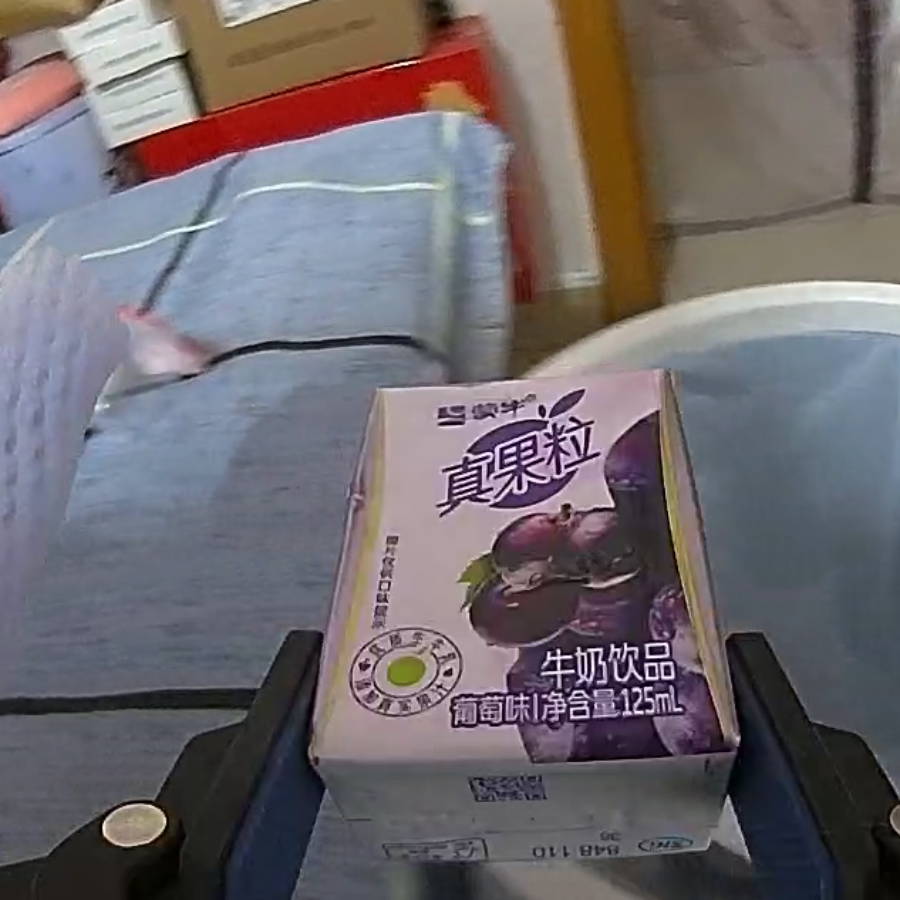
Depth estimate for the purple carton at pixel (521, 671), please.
roughly 10.3 cm

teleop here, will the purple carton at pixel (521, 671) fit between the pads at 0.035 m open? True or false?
false

